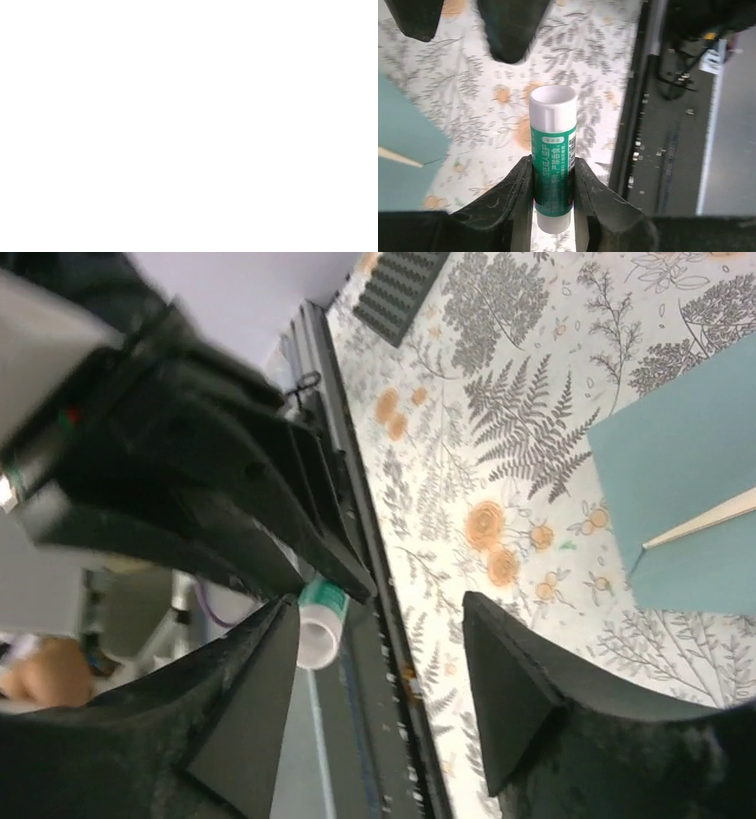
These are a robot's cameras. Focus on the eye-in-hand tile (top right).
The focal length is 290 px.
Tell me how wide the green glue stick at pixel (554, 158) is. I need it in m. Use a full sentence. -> The green glue stick at pixel (554, 158) is approximately 0.018 metres in width.
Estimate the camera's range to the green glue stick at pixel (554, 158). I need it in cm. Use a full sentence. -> From where the picture was taken, the green glue stick at pixel (554, 158) is about 12.0 centimetres away.
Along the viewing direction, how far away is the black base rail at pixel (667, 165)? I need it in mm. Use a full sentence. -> From the lens, the black base rail at pixel (667, 165) is about 392 millimetres away.
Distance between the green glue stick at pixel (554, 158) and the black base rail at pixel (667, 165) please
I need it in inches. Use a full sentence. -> In the real scene, the green glue stick at pixel (554, 158) and the black base rail at pixel (667, 165) are separated by 12.3 inches, point to point.
